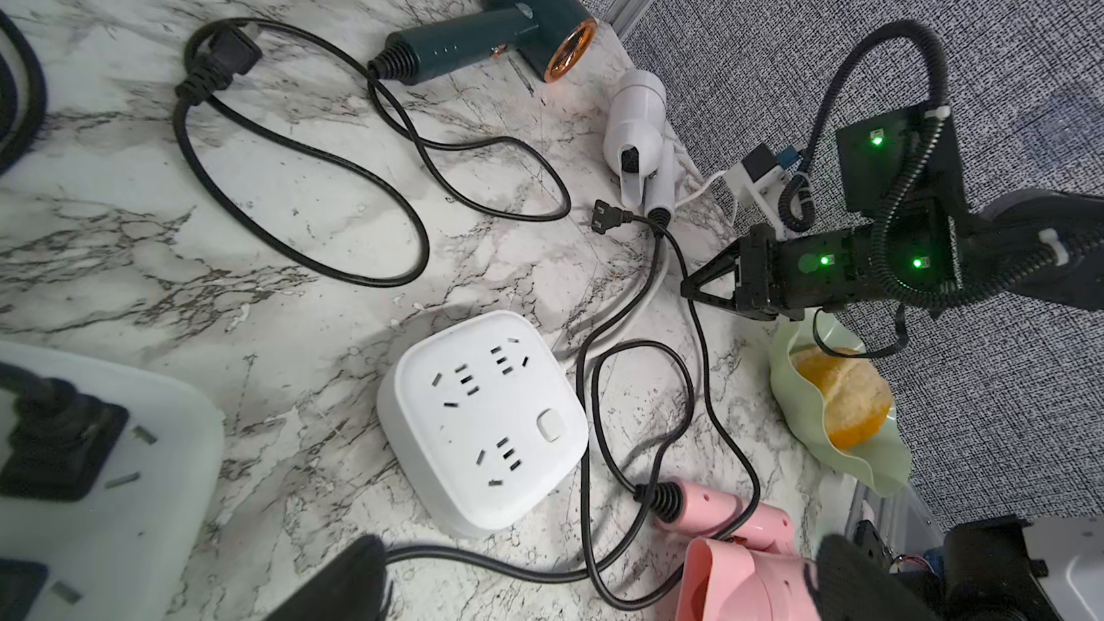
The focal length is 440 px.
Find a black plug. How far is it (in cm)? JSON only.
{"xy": [230, 54], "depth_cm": 23.2}
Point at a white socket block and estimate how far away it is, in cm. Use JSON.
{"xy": [480, 411], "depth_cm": 22.1}
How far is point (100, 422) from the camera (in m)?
0.124
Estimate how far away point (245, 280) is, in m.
0.205
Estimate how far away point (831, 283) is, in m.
0.323
